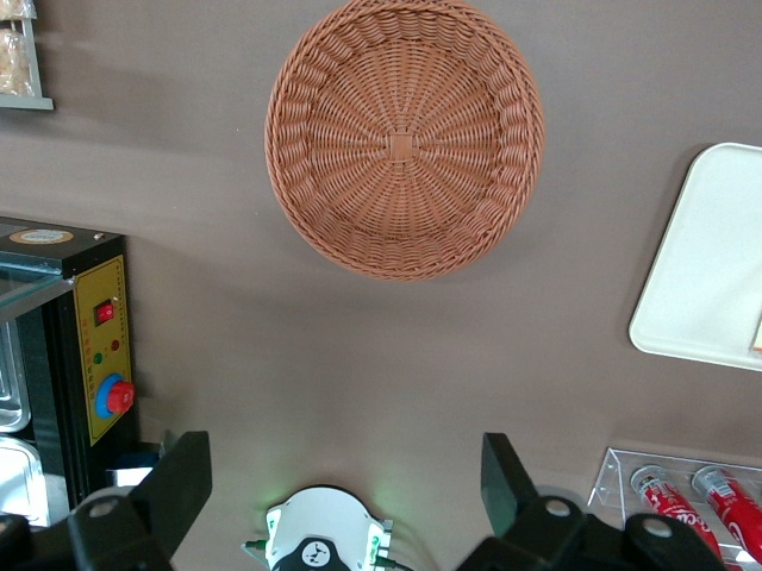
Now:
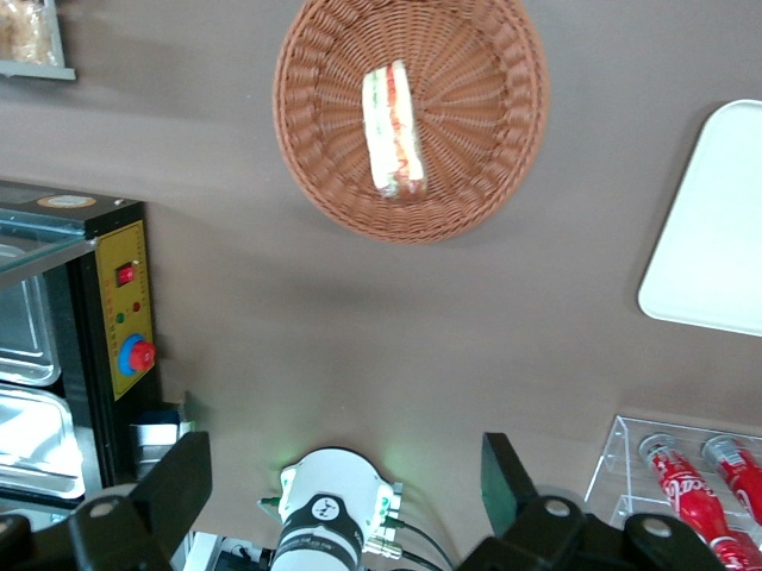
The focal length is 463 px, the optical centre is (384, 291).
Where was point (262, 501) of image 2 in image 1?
[247, 544]
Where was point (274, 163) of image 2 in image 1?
[263, 197]
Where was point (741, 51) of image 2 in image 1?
[724, 97]
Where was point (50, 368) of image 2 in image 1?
[19, 412]
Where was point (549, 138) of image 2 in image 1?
[542, 176]
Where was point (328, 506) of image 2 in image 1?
[318, 550]
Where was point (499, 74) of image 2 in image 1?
[493, 113]
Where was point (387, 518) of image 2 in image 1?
[377, 557]
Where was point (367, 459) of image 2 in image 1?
[356, 497]
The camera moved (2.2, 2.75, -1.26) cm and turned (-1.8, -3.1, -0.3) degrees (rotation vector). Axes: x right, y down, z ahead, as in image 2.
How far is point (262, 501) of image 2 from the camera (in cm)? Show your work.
Match in image 1: (247, 544)
Lens distortion: small
With the camera's turn undone = (247, 544) rotated by (1.8, 3.1, 0.3) degrees = (275, 521)
Shift in y = 521 - 501 = 20 px
Pixels from centre = 521 - 291 = 230 px
Depth = (focal length * move down - pixels from centre * move ahead) / shift = (463 * 2.75 - 230 * (-1.26)) / 20 = (1273.25 - (-289.8)) / 20 = 1563.05 / 20 = 78.2 cm
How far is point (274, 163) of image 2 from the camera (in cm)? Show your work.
Match in image 1: (263, 197)
Lens distortion: small
With the camera's turn undone = (263, 197) rotated by (1.8, 3.1, 0.3) degrees = (289, 182)
Shift in y = 182 - 163 = 19 px
Pixels from centre = 182 - 291 = -109 px
Depth = (focal length * move down - pixels from centre * move ahead) / shift = (463 * 2.75 - (-109) * (-1.26)) / 19 = (1273.25 - 137.34) / 19 = 1135.91 / 19 = 59.8 cm
